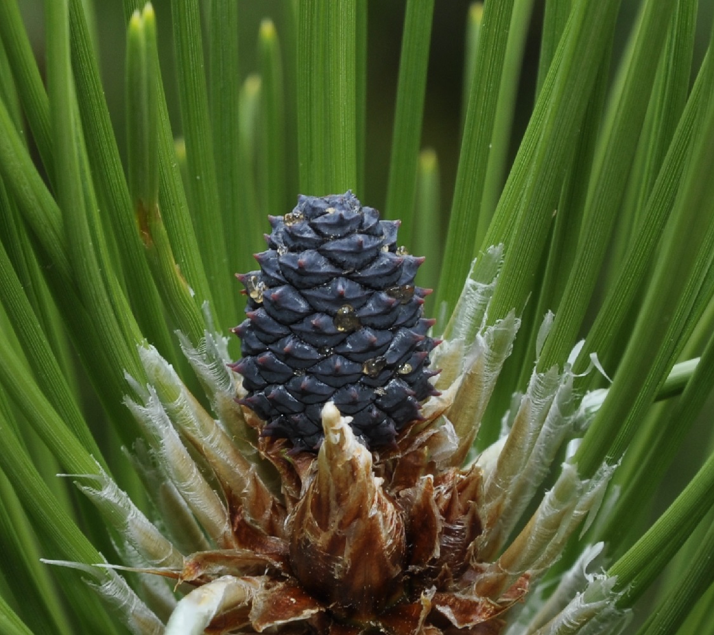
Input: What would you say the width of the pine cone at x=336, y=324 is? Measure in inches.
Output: 0.4
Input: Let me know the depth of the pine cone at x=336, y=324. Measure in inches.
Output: 2.8
